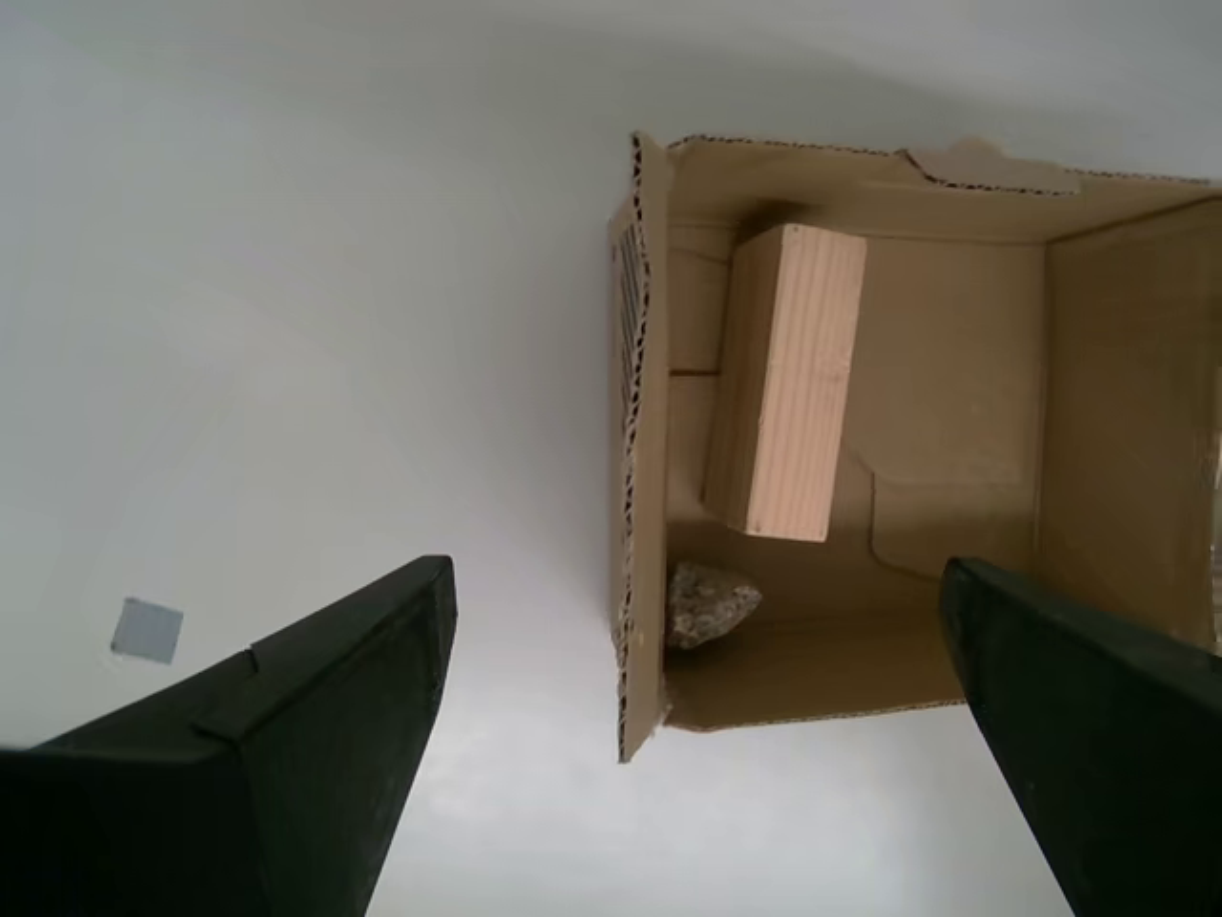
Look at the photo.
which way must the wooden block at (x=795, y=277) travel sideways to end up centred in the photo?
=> left
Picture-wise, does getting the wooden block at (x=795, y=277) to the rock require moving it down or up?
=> down
